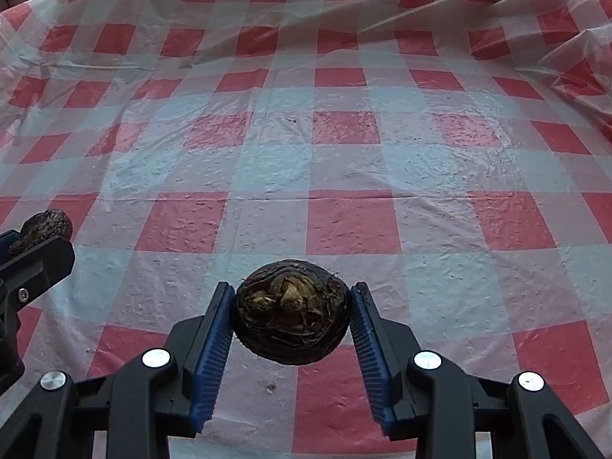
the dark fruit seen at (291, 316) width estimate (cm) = 3.7
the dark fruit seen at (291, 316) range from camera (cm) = 10.2
